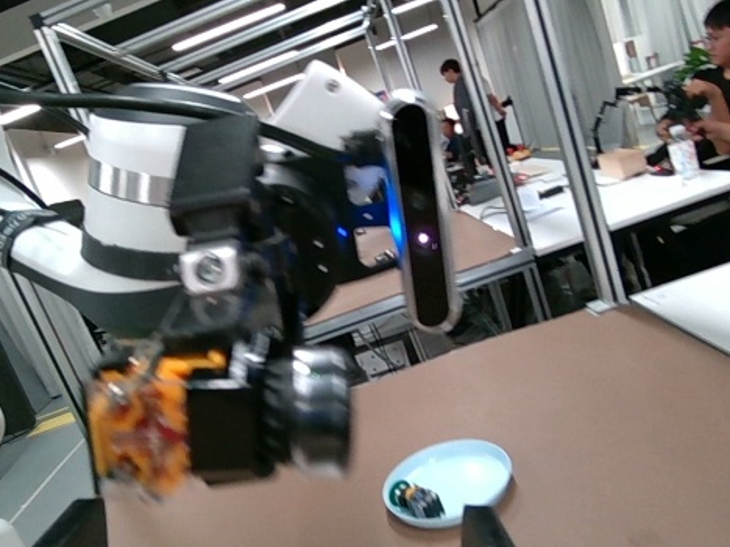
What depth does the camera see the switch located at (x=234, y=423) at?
6.7 inches
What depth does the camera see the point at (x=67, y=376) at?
51.9 inches
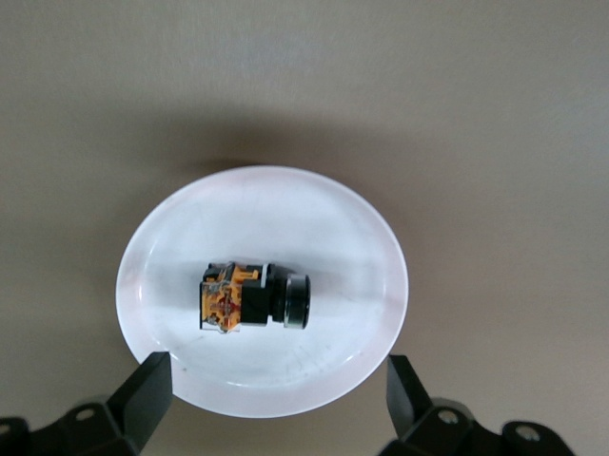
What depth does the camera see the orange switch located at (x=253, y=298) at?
8.8 inches
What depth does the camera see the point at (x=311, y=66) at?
8.2 inches
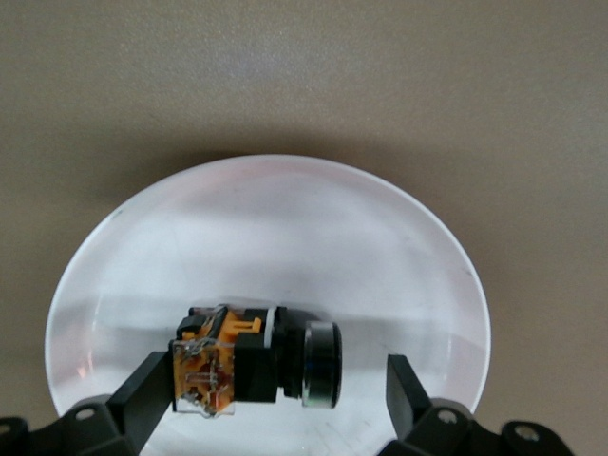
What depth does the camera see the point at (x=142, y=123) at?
5.6 inches
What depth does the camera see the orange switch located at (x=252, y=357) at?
5.6 inches
